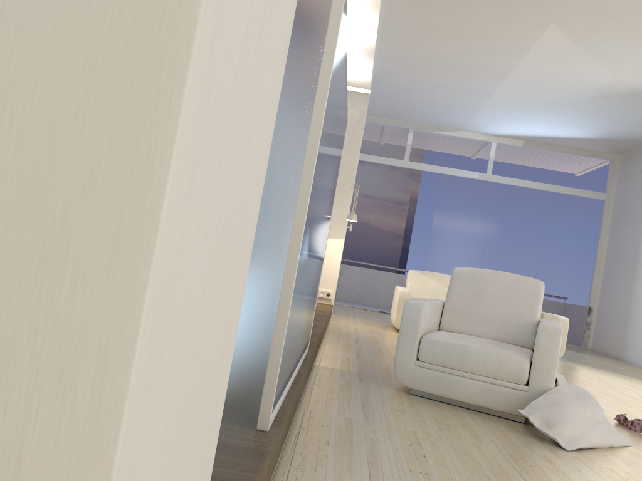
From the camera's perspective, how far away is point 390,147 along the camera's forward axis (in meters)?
17.3

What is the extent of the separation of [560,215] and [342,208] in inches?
187

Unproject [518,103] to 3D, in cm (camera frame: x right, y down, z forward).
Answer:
(297, -206, 835)

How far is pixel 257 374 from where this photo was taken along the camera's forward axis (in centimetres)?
168

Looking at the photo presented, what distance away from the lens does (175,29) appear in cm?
37

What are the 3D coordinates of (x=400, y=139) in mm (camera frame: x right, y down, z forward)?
(1647, -2073, 11456)

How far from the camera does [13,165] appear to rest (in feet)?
1.22

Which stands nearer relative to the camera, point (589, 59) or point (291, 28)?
point (291, 28)

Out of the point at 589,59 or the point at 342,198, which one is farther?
the point at 342,198

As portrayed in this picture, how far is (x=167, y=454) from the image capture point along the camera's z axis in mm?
478

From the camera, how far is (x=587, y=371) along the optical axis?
21.3 feet

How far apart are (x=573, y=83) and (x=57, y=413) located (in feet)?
26.3

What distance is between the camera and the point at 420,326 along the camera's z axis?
3398 millimetres

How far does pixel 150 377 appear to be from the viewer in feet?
1.30

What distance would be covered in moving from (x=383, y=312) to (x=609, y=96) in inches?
200

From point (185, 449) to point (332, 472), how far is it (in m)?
1.47

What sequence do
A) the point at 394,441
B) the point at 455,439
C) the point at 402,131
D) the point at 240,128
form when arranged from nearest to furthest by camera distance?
the point at 240,128 → the point at 394,441 → the point at 455,439 → the point at 402,131

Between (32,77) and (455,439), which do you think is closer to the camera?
(32,77)

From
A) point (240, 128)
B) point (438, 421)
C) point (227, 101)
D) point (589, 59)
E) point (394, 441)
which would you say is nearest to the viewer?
point (227, 101)

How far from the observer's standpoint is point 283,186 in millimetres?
1712

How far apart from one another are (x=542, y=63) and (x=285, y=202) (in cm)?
618

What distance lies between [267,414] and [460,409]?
1.88 metres

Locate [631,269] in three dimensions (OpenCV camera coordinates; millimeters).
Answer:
(5048, 474, 9034)
